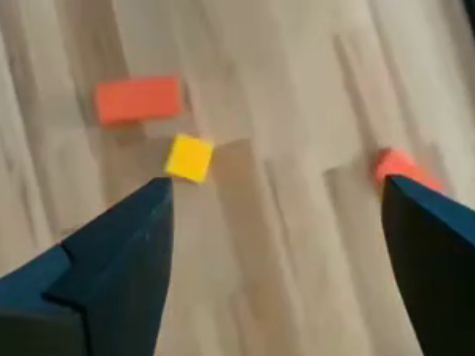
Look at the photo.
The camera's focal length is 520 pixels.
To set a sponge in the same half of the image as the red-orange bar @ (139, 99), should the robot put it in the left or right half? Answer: left
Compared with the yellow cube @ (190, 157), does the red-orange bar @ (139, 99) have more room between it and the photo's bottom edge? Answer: yes
